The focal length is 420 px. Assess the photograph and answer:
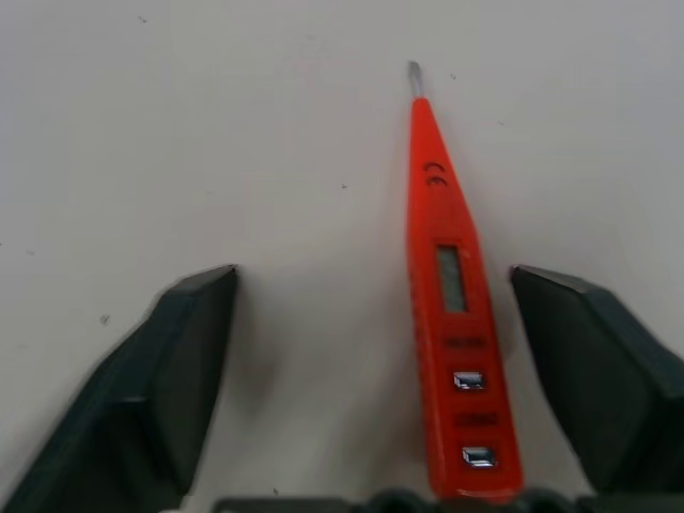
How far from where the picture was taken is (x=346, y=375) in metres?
0.099

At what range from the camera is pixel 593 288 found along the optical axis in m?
0.077

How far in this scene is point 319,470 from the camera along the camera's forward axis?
92mm

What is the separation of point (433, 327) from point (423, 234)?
0.072 ft

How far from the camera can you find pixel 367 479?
0.092m

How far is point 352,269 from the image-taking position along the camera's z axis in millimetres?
107

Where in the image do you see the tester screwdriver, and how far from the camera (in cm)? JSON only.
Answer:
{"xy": [451, 309], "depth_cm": 9.1}

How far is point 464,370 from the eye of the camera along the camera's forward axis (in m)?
0.087

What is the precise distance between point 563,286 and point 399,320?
39 mm

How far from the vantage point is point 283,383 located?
0.097m

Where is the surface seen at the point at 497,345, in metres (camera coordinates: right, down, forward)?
(0.033, 0.019, 0.089)

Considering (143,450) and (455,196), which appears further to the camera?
(455,196)

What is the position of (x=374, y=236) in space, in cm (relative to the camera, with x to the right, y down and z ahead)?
(0.9, -0.5, 11.0)

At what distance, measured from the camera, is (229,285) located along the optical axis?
0.300 ft

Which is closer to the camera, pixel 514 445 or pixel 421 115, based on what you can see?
pixel 514 445

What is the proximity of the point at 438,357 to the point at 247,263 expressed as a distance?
0.166ft

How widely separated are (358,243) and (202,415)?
55 mm
